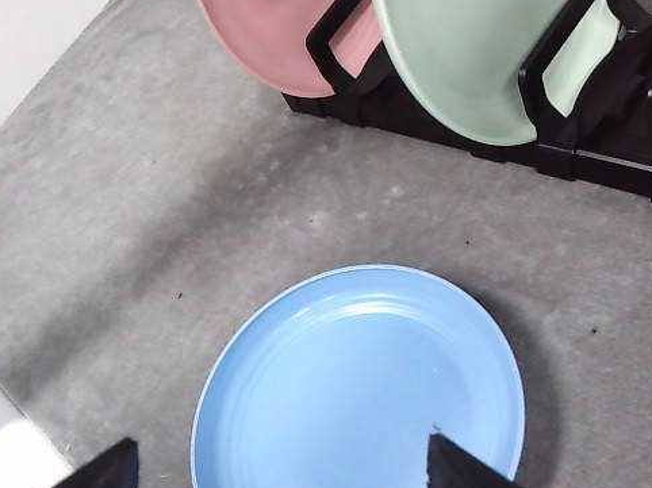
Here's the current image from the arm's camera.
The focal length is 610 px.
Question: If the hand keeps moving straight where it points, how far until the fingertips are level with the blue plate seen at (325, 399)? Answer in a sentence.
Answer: The approach-axis offset between the TCP and the blue plate seen at (325, 399) is 227 mm.

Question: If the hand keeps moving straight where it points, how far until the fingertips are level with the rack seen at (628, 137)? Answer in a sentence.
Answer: The approach-axis offset between the TCP and the rack seen at (628, 137) is 264 mm.

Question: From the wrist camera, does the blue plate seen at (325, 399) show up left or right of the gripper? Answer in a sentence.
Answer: The side of the gripper that the blue plate seen at (325, 399) is on is the right.

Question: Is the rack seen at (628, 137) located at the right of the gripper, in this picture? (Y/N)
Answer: Y

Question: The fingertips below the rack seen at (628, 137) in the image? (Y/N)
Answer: Y.

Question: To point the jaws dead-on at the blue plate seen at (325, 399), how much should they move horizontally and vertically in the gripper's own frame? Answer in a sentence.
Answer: Move the gripper 28 mm to the right and 115 mm down.

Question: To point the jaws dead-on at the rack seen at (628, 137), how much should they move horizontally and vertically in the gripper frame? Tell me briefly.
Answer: Go 202 mm to the right and 37 mm up.

